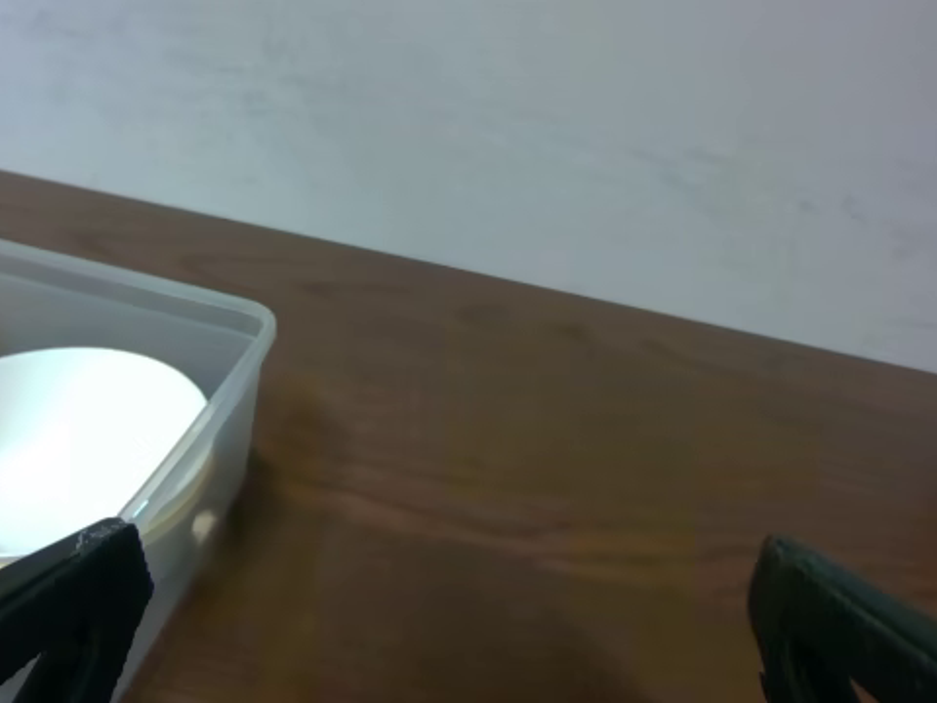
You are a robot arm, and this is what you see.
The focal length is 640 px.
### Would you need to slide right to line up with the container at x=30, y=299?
No.

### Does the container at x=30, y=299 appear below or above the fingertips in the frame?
Above.

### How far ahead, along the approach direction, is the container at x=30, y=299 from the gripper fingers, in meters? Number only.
0.208

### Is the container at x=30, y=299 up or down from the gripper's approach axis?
down

